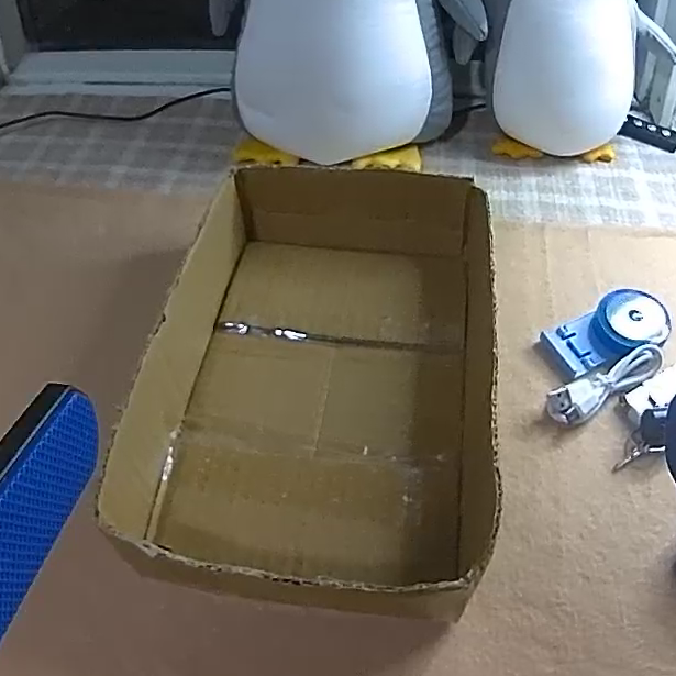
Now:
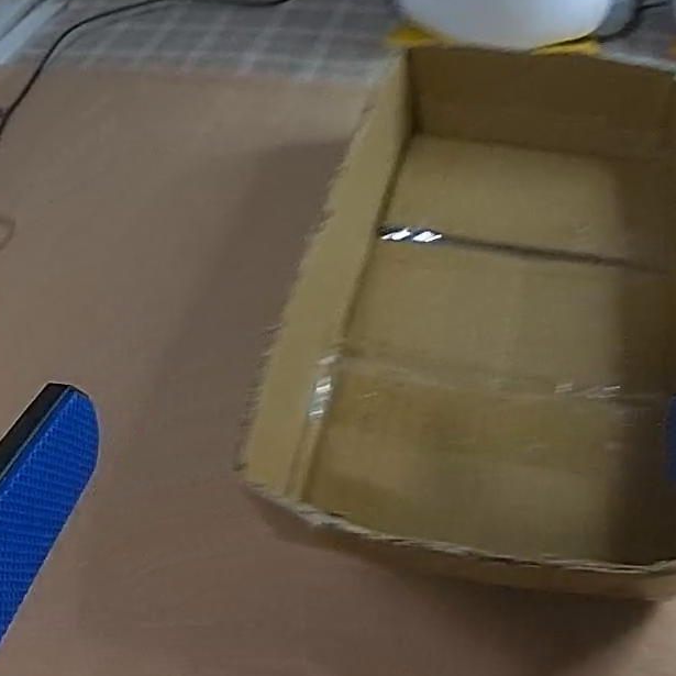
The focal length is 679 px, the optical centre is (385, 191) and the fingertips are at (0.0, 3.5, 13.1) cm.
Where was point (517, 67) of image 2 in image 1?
[333, 182]
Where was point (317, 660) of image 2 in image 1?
[170, 668]
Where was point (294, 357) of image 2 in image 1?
[137, 432]
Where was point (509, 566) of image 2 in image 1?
[319, 590]
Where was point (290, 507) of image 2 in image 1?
[137, 543]
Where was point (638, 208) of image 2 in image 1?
[438, 299]
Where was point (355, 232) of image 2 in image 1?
[195, 329]
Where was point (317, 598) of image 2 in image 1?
[167, 621]
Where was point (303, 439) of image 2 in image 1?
[155, 498]
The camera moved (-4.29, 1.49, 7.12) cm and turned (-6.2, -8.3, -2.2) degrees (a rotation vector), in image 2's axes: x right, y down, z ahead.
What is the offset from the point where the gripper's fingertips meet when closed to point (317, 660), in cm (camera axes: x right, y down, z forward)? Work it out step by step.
Match in image 1: (170, 668)
Lens distortion: too large to triangulate
Estimated depth ≈ 20.7 cm
Right of the camera ≈ -2.5 cm
Down from the camera ≈ 17.4 cm
Offset = (right, down, depth) - fingertips = (-2.5, 17.4, 20.7) - (0.0, 3.5, 13.1) = (-2.5, 13.9, 7.6) cm
Would closing now pinch that exact spot? no
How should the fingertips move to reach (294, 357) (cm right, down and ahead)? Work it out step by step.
Match in image 1: (137, 432)
Lens distortion: too large to triangulate
Estimated depth ≈ 25.1 cm
Right of the camera ≈ -3.5 cm
Down from the camera ≈ 6.3 cm
Offset = (right, down, depth) - fingertips = (-3.5, 6.3, 25.1) - (0.0, 3.5, 13.1) = (-3.5, 2.8, 12.0) cm
Would closing now pinch that exact spot? no
